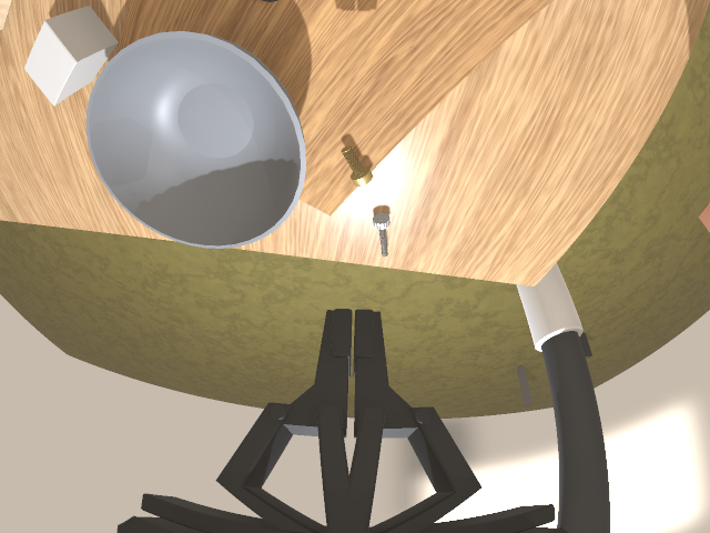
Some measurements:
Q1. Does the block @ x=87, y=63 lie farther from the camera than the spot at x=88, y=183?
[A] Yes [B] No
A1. B

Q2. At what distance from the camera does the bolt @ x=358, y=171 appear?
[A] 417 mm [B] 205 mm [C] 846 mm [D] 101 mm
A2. B

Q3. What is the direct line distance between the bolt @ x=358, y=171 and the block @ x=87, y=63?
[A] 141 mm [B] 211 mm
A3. B

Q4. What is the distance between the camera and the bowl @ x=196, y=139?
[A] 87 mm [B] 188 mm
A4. B

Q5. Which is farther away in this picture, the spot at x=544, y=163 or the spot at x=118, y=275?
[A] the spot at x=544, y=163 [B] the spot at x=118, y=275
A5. B

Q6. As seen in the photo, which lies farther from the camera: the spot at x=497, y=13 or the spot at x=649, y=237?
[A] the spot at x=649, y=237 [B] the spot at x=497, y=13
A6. A

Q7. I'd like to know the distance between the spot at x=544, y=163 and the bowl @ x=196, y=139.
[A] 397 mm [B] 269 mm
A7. B

